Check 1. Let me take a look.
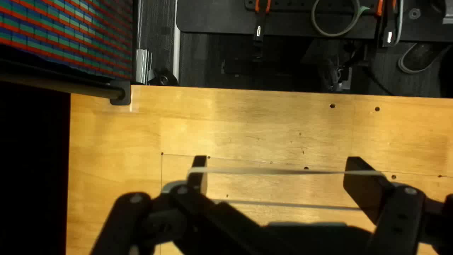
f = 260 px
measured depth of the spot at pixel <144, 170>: 57.5 cm
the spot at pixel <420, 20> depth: 47.4 cm
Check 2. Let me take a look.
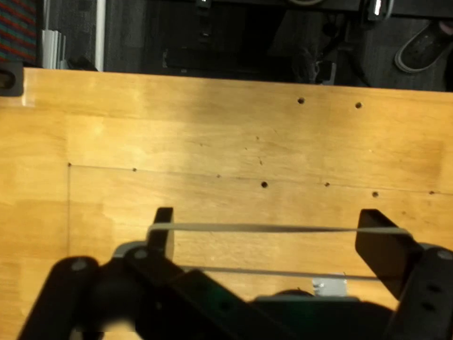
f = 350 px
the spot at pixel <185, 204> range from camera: 52.7 cm
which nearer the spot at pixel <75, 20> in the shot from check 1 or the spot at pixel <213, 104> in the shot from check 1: the spot at pixel <213, 104> in the shot from check 1
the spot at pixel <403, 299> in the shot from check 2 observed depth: 9.1 cm
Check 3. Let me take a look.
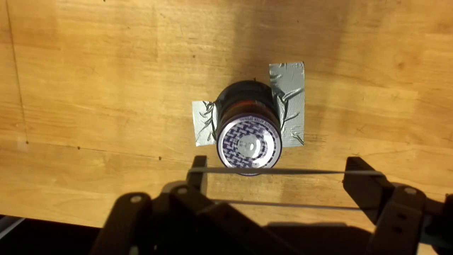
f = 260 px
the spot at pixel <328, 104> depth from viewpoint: 37.7 cm
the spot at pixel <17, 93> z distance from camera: 40.3 cm
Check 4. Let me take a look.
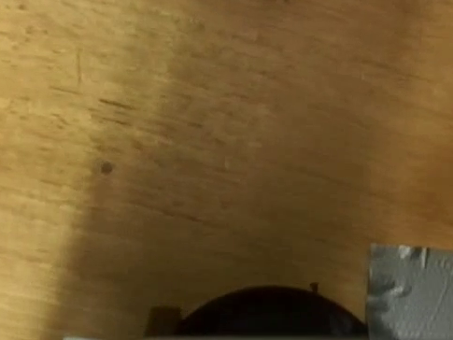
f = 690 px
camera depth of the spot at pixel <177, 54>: 26.2 cm
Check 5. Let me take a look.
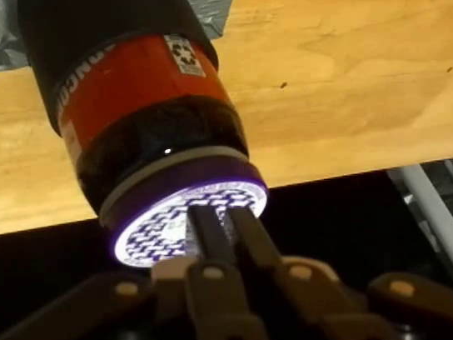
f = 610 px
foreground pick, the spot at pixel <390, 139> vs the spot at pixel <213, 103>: the spot at pixel <213, 103>
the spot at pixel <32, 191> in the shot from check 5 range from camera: 42.1 cm
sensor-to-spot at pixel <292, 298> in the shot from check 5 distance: 12.6 cm
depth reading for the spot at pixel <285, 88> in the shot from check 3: 37.4 cm
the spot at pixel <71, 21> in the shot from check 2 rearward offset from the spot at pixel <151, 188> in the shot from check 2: 83.1 cm
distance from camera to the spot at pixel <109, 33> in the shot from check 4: 25.9 cm
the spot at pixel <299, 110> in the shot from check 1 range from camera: 51.6 cm
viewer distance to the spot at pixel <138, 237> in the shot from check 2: 52.6 cm
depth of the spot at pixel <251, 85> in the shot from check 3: 36.9 cm
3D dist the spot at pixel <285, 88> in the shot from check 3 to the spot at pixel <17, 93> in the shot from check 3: 40.9 cm
